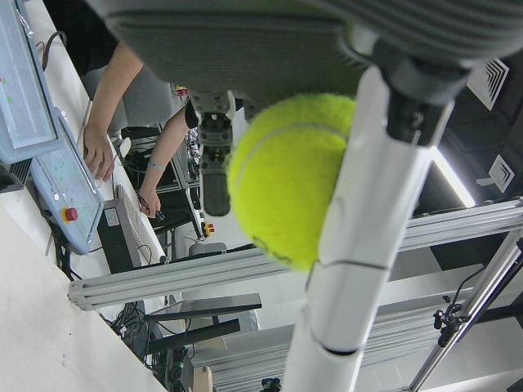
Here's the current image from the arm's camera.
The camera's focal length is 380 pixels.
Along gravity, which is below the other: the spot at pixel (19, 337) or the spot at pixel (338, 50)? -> the spot at pixel (19, 337)
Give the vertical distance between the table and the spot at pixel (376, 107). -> 0.369 m
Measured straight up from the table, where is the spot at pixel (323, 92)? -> 0.366 m
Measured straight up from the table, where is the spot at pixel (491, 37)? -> 0.385 m
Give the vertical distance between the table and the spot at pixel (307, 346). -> 0.346 m
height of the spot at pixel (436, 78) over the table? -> 0.379 m
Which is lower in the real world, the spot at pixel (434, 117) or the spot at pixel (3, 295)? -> the spot at pixel (3, 295)
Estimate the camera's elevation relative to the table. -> 0.334 m
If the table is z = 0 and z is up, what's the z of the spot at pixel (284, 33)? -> 0.354 m
